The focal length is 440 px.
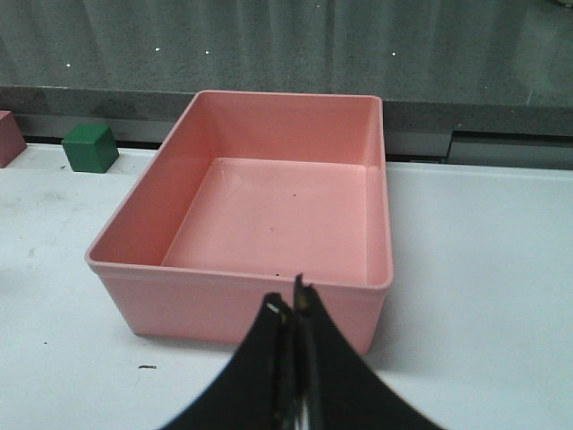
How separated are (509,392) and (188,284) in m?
0.27

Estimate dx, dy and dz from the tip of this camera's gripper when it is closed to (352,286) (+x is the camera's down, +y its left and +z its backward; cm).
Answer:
(2.7, -4.7, -20.2)

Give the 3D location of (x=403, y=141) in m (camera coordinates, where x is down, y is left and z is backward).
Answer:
(-0.089, -0.167, -0.618)

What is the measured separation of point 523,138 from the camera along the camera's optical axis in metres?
0.59

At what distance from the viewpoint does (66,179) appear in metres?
0.61

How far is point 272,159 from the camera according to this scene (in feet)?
2.05

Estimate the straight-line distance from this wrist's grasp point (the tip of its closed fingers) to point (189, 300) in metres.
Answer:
0.26

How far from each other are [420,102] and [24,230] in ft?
1.68

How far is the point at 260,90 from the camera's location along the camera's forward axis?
596 mm

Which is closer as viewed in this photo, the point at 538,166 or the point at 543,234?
the point at 543,234

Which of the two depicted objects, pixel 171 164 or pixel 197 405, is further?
pixel 171 164

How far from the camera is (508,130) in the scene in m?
0.57

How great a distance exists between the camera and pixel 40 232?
532 mm

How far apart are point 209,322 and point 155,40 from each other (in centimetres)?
54.9

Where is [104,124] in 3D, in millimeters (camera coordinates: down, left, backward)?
(-118, 262, -649)

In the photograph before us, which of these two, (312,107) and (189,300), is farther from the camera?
(312,107)

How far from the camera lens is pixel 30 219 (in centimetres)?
55.0

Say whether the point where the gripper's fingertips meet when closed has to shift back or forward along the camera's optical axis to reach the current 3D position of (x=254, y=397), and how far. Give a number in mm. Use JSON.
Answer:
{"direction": "back", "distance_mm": 47}

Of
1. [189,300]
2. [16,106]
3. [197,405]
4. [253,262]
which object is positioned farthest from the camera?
[16,106]

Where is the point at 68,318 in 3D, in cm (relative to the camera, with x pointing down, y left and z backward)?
(11.1, 20.9, -43.2)

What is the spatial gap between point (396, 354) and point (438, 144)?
32.9 cm

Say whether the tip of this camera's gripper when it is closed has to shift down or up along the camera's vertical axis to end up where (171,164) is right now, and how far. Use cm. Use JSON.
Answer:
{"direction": "up", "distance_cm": 7.7}

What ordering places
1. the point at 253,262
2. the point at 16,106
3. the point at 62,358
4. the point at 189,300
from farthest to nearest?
the point at 16,106, the point at 253,262, the point at 62,358, the point at 189,300

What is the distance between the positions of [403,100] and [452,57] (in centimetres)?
16.1

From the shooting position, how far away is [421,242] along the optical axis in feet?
1.63

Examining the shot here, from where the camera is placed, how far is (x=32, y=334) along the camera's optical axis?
1.377ft

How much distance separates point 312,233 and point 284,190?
3.47 inches
